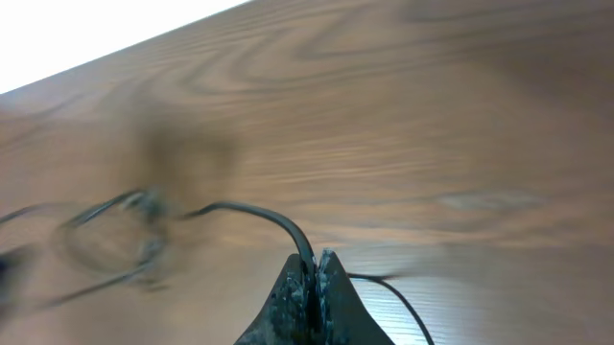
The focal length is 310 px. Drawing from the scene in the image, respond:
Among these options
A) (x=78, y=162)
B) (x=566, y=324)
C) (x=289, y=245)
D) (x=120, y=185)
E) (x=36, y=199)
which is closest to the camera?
(x=566, y=324)

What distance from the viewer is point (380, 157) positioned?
34.7cm

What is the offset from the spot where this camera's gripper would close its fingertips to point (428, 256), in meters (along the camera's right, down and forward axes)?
(0.126, 0.052, 0.220)

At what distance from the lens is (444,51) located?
0.332 meters

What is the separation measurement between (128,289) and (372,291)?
15.16 inches

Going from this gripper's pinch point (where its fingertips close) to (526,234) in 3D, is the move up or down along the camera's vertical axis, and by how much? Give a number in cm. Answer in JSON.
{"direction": "down", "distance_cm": 2.3}

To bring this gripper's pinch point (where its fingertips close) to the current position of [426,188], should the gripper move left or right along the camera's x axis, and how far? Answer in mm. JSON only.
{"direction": "right", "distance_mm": 127}

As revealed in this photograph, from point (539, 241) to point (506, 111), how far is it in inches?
4.94

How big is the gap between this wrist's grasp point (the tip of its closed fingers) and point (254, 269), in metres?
0.320

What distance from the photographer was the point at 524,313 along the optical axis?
277 mm

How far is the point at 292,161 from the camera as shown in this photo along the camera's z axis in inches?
15.42

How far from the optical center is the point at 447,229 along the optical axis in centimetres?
31.0

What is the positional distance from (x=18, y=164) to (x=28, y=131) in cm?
7.3

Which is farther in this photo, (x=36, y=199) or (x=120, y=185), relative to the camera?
(x=36, y=199)

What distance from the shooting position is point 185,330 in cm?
42.9

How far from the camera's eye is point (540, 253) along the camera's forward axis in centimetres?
27.7

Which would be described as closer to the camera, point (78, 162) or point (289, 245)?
point (289, 245)

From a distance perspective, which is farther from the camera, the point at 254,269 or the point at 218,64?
the point at 218,64

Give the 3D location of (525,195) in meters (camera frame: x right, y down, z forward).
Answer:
(0.206, 0.023, 0.287)

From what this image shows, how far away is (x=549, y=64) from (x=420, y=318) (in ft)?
0.902

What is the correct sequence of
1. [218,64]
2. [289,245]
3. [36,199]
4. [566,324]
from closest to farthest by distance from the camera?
1. [566,324]
2. [289,245]
3. [218,64]
4. [36,199]

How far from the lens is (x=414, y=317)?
0.313m

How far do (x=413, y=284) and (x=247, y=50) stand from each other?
370 mm

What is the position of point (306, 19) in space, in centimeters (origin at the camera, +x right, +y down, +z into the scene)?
(0.3, -19.9, 40.8)

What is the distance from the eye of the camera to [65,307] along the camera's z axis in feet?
1.779

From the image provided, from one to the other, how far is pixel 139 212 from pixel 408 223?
0.407m

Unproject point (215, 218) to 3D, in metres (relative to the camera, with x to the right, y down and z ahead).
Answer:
(-0.123, 0.065, 0.430)
